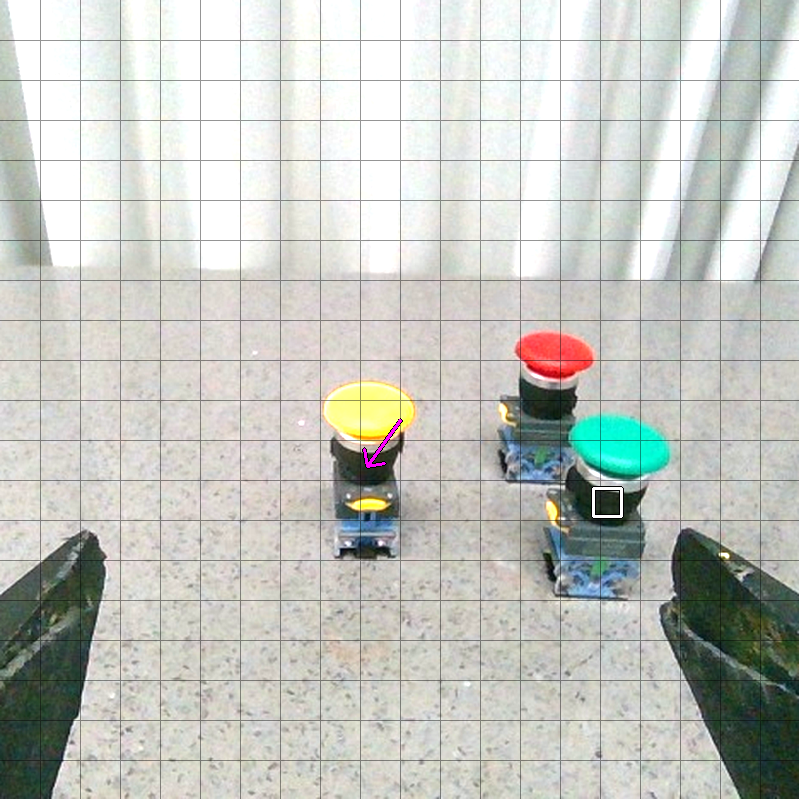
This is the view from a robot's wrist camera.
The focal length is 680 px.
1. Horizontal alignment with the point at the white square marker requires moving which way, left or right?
right
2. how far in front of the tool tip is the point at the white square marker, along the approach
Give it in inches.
5.3 inches
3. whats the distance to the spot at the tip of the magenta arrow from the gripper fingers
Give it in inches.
7.5 inches
